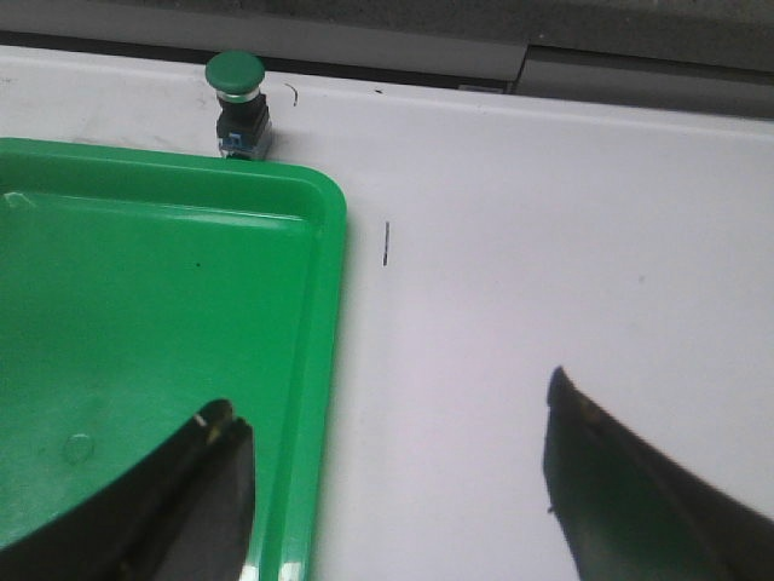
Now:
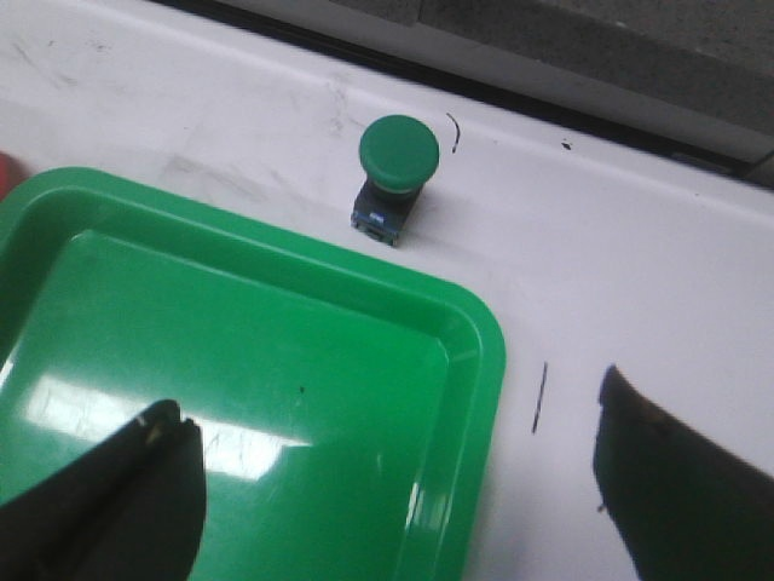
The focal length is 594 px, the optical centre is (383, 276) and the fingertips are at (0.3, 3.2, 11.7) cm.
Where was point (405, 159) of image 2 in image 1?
[239, 72]
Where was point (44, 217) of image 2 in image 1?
out of view
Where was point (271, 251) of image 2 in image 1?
[157, 168]
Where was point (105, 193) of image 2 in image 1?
[19, 150]
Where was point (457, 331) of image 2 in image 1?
[312, 203]
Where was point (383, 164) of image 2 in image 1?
[224, 77]
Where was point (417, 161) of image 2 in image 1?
[248, 72]
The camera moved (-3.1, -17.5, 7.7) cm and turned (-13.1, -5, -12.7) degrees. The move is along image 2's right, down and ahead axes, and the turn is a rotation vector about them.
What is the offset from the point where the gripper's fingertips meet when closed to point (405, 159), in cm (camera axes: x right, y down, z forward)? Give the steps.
Same point in image 1: (239, 72)
Lens distortion: small
Corrected for the turn = (239, 72) rotated by (13.1, 5, 12.7) degrees = (348, -116)
Disparity in y = -116 - 159 = -275 px
Pixels from centre = -116 - 276 = -392 px
Depth = (focal length * move down - pixels from centre * move ahead) / disparity = (594 * (-17.5) - (-392) * 7.7) / (-275) = (-10395 - (-3018.4)) / (-275) = -7376.6 / (-275) = 26.8 cm
Right of the camera = (x - centre x) * depth / focal length = (405 - 383) * 26.8 / 594 = 1.0 cm
Down from the camera = (y - centre y) * depth / focal length = (159 - 276) * 26.8 / 594 = -5.3 cm
Offset = (right, down, depth) - fingertips = (1.0, -5.3, 26.8) - (0.3, 3.2, 11.7) = (0.7, -8.5, 15.1) cm
Between the fingers? no
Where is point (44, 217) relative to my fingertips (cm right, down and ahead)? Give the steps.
Same point in image 1: out of view, so can't triangulate
Depth ~ 29.9 cm
Right of the camera ~ -16.9 cm
Down from the camera ~ -2.9 cm
Offset = (right, down, depth) - fingertips = (-16.9, -2.9, 29.9) - (0.3, 3.2, 11.7) = (-17.2, -6.1, 18.2) cm
Between the fingers? no
